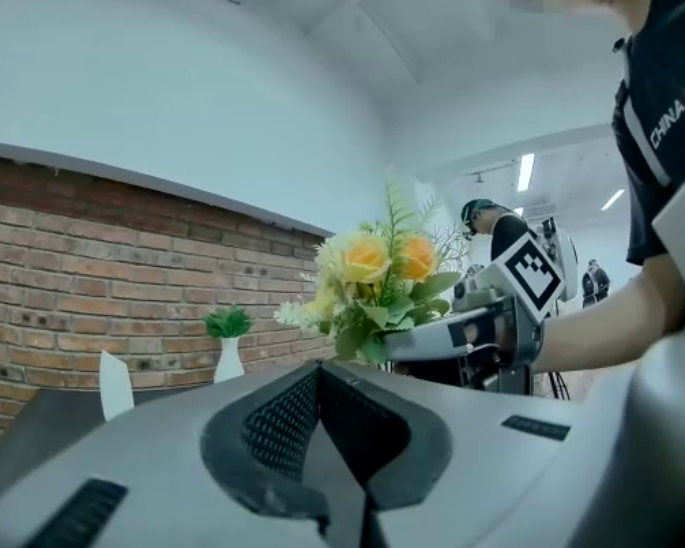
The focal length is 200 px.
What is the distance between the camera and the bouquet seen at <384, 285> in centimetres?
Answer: 14.4 cm
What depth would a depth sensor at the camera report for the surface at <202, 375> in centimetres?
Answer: 61.5 cm
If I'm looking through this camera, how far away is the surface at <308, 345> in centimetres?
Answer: 103.3 cm
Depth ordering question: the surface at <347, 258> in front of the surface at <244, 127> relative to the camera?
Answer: yes
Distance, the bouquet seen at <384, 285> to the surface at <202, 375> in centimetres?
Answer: 80.6 cm
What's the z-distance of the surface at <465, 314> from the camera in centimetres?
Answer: 15.7 cm
